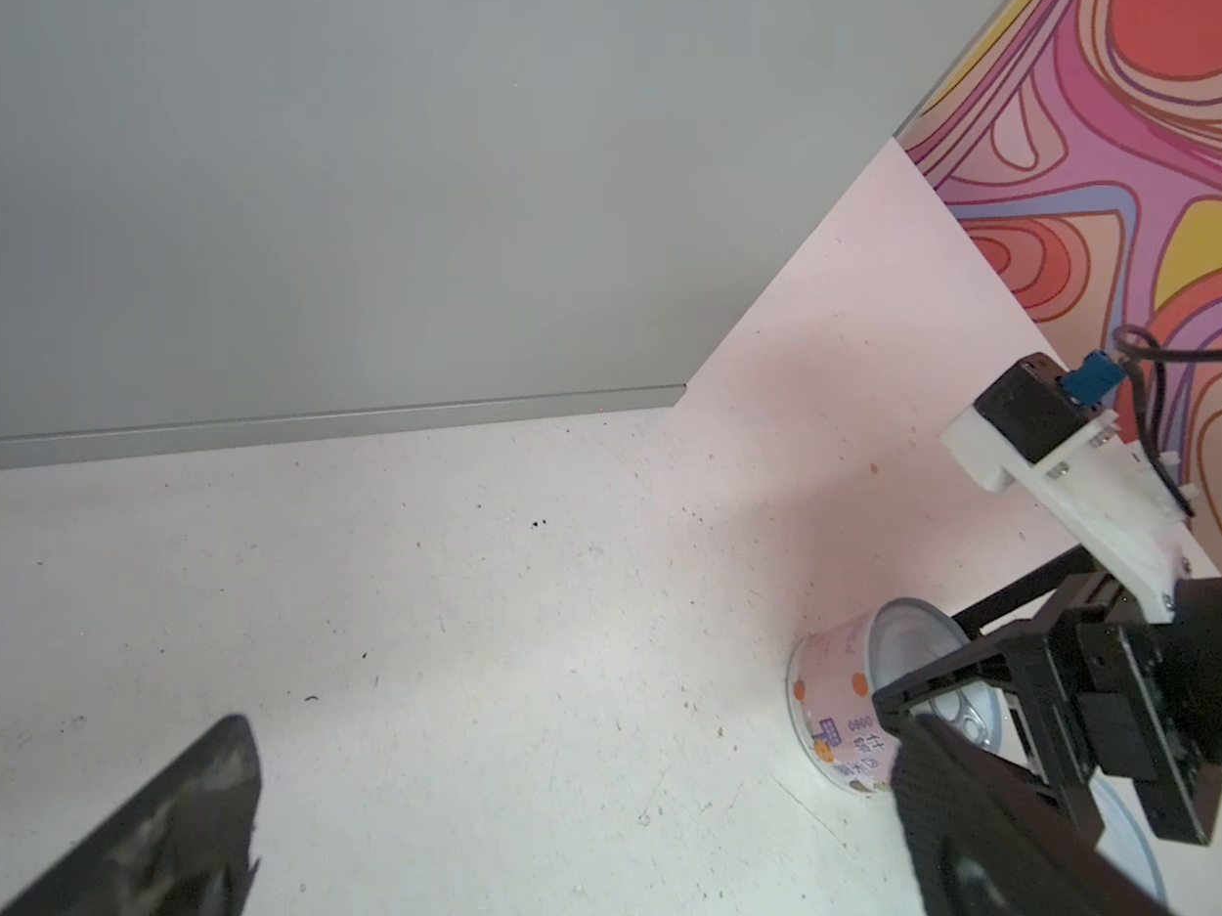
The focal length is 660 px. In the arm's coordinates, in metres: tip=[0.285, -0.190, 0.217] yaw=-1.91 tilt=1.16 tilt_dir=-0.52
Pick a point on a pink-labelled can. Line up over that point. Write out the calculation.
Pink-labelled can: at (868, 651)
Spot straight below the gripper: (366, 867)
Offset right in the picture ≈ 0.204 m
Offset up in the picture ≈ 0.076 m
Picture right, in the arm's axes = (cos(yaw), sin(yaw)) = (cos(-1.91), sin(-1.91)) = (-0.333, -0.943)
Picture up, in the arm's axes = (-sin(yaw), cos(yaw)) = (0.943, -0.333)
Move = offset right * picture right + offset up * picture up = 0.204 * (-0.333, -0.943) + 0.076 * (0.943, -0.333) = (0.004, -0.218) m
New position = tip + move = (0.285, -0.190) + (0.004, -0.218) = (0.289, -0.408) m
Distance to move = sqrt(0.004^2 + (-0.218)^2) = 0.218 m
Lined up before the move (within 0.02 m)? 0.218 >= 0.02, so no
